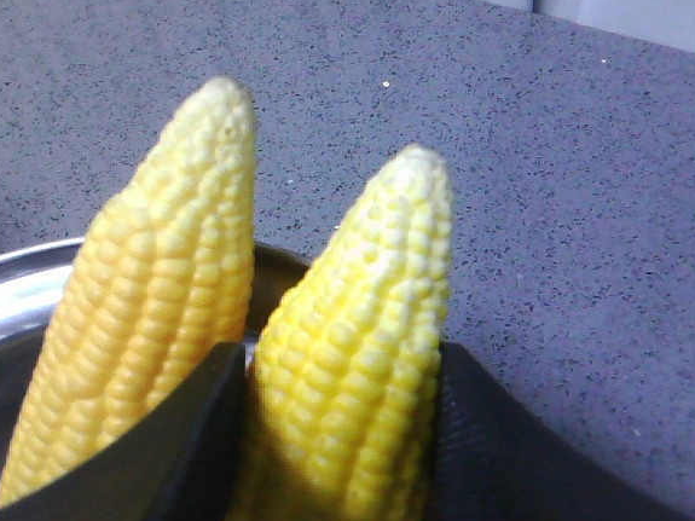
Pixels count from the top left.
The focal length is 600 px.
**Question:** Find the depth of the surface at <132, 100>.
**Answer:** 44.1 centimeters.

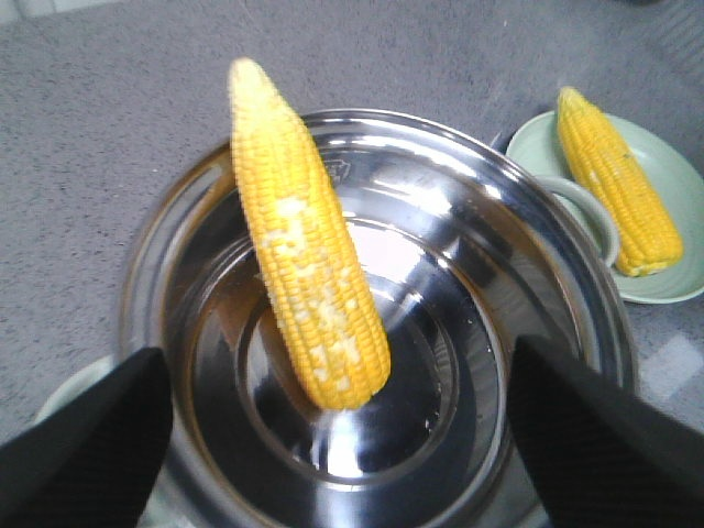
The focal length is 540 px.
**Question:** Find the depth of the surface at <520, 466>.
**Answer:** 25.5 centimeters.

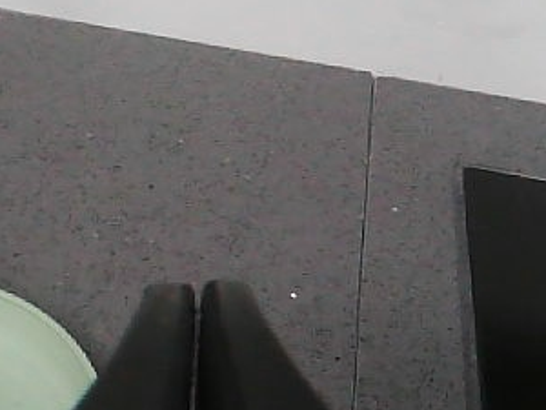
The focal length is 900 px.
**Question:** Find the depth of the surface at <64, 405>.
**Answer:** 38.8 centimeters.

